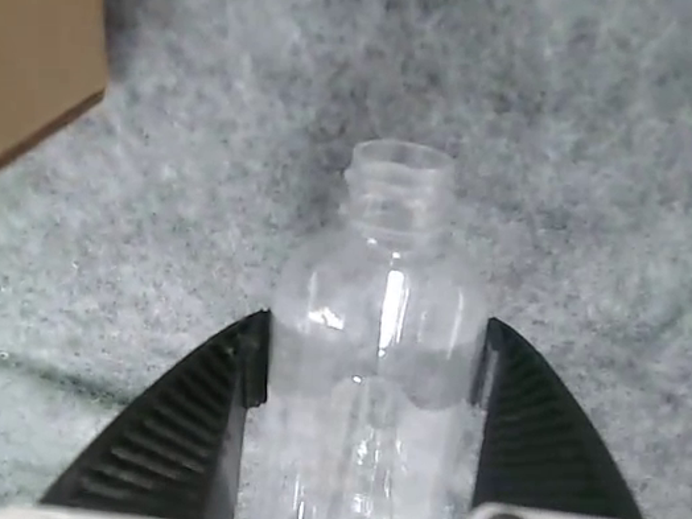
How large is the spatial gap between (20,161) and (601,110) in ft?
0.41

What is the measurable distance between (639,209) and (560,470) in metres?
0.07

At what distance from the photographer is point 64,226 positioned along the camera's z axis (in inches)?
5.27

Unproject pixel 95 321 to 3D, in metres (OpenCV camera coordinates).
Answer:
(-0.060, 0.015, 0.144)

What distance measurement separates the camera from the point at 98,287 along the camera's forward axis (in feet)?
0.46

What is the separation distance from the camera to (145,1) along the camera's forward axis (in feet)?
0.38

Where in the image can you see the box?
[4, 48]

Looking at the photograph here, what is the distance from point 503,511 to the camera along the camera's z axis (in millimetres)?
80

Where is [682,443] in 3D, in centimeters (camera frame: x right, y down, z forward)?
(8.9, 4.9, 16.0)

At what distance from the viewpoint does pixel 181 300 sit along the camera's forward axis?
0.14m

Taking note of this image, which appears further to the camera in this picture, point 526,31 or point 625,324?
point 625,324

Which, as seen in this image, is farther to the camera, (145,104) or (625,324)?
(625,324)

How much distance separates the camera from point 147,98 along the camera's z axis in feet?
0.40

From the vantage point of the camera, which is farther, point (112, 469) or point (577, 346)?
point (577, 346)

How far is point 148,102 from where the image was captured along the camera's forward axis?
12.2cm

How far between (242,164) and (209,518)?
0.230 ft

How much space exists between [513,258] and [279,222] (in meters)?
0.05

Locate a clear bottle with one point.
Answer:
[375,363]

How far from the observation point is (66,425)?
0.516ft
